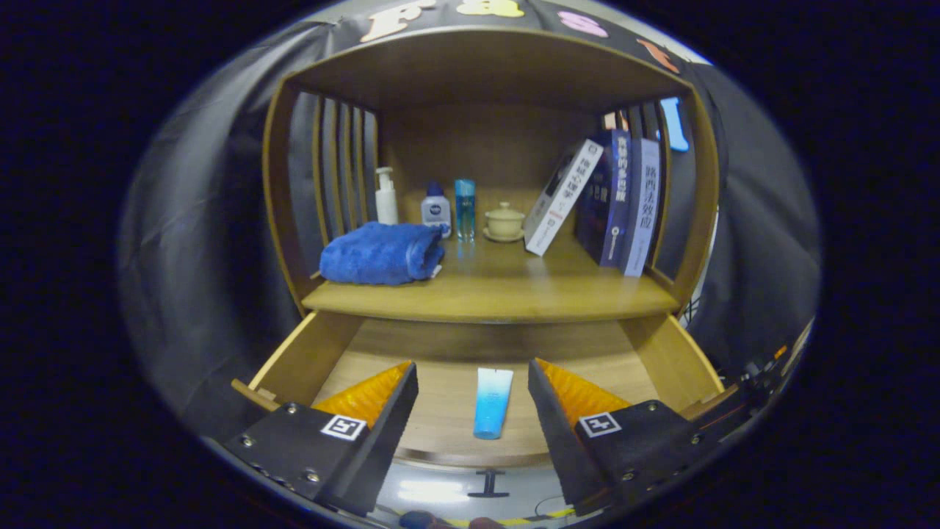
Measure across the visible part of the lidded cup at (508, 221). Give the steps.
Actual size ≈ 7.2 cm
Edges: (486, 220), (523, 223)
Size in the image = sqrt((523 - 486)^2 + (223 - 220)^2) = 37 px
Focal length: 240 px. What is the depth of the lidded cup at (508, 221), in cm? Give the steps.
Depth = focal length * actual size / size in the image = 240 * 7.2 / 37 = 46.7 cm
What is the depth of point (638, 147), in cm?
24.7
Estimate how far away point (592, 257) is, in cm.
40.9
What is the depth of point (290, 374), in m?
0.20
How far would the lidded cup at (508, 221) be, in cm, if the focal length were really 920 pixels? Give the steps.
Depth = focal length * actual size / size in the image = 920 * 7.2 / 37 = 179.0 cm
